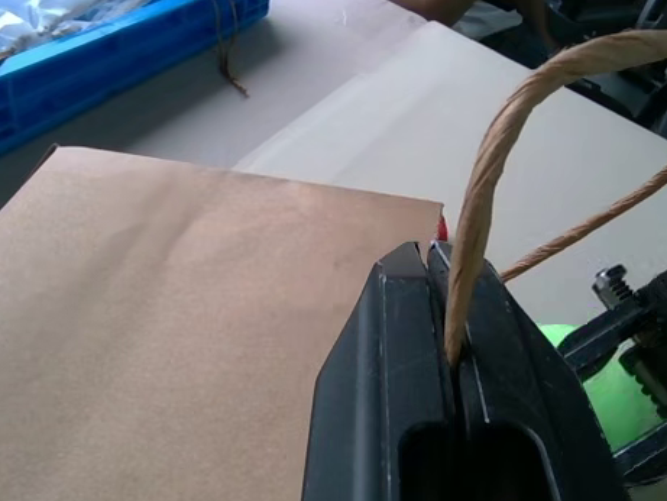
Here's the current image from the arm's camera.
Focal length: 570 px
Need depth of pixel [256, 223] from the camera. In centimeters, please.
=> 19.2
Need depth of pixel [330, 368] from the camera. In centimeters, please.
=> 6.8
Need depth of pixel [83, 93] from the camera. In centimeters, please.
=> 38.8
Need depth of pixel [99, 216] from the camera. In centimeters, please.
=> 18.1
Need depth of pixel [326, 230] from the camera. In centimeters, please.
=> 18.5
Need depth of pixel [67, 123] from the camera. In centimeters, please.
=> 39.0
